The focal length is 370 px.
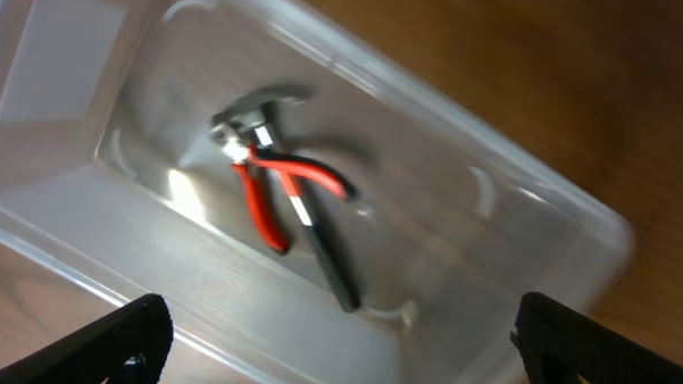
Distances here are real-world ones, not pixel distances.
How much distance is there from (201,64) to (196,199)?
10.3cm

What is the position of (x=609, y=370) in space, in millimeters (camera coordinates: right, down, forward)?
(47, 31, 65)

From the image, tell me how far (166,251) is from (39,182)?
10.4cm

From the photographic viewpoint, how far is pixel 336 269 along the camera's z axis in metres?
0.292

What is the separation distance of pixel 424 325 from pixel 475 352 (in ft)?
0.296

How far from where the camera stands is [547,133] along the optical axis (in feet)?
0.868

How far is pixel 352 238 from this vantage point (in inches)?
11.56

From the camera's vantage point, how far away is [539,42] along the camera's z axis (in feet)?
0.815

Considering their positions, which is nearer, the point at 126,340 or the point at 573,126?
the point at 126,340

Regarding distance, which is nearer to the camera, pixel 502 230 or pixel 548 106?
pixel 548 106

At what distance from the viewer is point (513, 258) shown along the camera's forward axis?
292 mm

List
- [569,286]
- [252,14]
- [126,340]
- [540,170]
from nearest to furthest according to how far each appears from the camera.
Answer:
1. [126,340]
2. [540,170]
3. [569,286]
4. [252,14]

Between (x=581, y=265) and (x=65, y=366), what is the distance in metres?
0.214

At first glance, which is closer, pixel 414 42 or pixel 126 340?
pixel 126 340

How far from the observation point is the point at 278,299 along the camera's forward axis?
0.312 metres

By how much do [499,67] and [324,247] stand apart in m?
0.180

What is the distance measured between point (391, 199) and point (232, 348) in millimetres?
150

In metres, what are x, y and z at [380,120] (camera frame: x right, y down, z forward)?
(0.028, -0.052, 0.268)

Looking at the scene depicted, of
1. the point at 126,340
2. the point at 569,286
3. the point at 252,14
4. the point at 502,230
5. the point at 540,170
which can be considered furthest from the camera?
the point at 502,230

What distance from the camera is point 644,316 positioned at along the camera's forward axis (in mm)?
301

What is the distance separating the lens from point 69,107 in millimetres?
230

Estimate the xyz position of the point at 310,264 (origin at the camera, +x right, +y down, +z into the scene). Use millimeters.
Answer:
(-25, 59, 301)

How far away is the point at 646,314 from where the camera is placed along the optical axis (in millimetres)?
300
